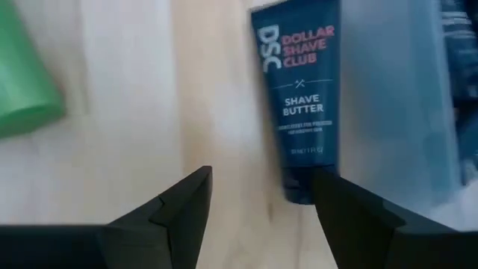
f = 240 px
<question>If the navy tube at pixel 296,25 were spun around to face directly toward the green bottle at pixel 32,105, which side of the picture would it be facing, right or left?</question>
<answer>left</answer>
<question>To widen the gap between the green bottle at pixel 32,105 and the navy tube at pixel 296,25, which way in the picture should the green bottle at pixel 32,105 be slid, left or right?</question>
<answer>left</answer>
